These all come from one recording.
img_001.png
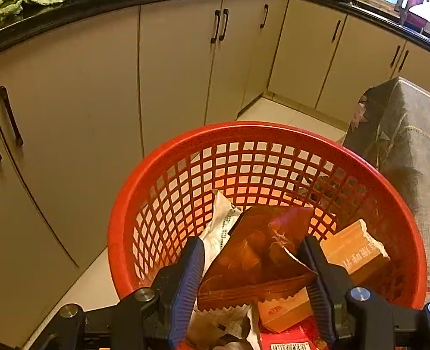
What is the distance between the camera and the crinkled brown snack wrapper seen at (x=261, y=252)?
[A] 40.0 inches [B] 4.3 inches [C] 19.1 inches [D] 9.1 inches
[B] 4.3 inches
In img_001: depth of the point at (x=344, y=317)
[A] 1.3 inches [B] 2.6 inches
[B] 2.6 inches
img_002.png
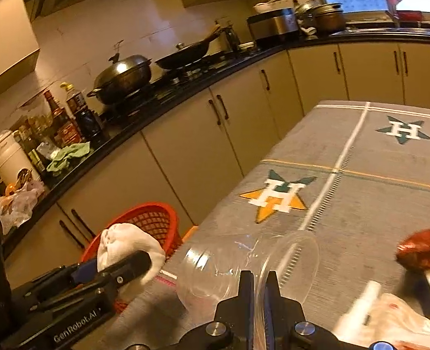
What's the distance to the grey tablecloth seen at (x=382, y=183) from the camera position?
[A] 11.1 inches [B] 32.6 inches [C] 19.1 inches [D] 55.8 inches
[A] 11.1 inches
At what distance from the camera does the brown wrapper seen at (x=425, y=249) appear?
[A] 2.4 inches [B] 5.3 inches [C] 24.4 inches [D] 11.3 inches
[B] 5.3 inches
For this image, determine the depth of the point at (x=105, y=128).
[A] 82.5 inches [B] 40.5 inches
[B] 40.5 inches
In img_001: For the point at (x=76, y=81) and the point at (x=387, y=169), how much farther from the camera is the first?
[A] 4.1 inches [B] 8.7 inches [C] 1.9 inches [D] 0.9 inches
[B] 8.7 inches
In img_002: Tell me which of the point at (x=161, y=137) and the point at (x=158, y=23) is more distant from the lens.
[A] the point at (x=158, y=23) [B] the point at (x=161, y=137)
[A] the point at (x=158, y=23)
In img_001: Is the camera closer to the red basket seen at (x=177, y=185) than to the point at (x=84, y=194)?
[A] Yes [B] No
[A] Yes
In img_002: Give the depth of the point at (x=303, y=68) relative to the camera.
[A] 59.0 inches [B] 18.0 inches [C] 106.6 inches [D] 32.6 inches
[A] 59.0 inches
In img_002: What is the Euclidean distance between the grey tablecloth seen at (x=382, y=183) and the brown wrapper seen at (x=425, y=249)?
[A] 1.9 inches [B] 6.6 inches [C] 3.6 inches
[B] 6.6 inches
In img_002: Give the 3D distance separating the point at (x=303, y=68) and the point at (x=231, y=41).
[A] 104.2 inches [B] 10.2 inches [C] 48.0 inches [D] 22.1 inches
[D] 22.1 inches
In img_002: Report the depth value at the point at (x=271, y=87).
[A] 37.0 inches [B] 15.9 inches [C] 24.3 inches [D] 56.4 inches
[D] 56.4 inches
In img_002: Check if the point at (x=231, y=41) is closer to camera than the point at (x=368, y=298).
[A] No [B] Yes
[A] No
